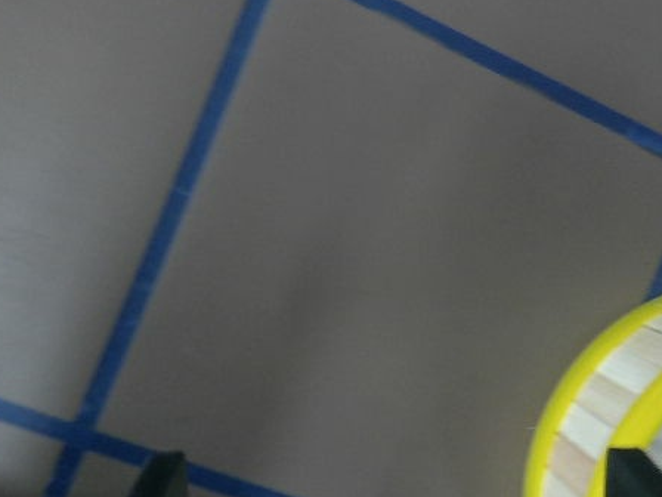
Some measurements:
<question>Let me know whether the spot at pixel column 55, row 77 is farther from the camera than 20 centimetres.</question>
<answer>yes</answer>
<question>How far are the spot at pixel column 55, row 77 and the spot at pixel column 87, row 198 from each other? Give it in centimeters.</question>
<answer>roughly 5.5 centimetres</answer>
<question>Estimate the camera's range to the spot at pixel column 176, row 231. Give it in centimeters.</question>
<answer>roughly 31.4 centimetres</answer>
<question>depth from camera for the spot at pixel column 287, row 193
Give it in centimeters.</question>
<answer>roughly 32.1 centimetres</answer>
